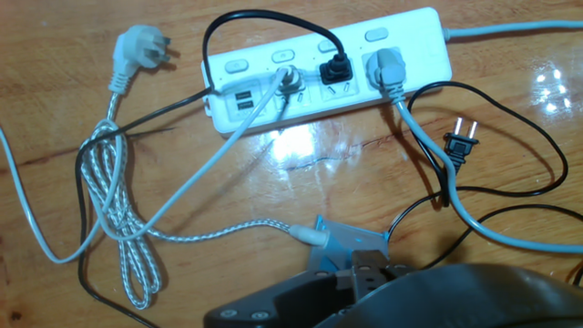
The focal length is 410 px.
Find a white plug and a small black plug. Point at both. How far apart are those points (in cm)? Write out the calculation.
White plug: at (140, 46), depth: about 36.6 cm
Small black plug: at (460, 144), depth: about 37.2 cm
Gap across the image: about 29.8 cm
Depth gap = 37.2 - 36.6 = 0.6 cm
Total distance = sqrt(gap across the image^2 + depth gap^2) = sqrt(29.8^2 + 0.6^2) = 29.8 cm
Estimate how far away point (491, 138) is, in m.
0.388
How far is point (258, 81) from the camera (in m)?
0.365
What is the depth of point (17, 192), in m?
0.390
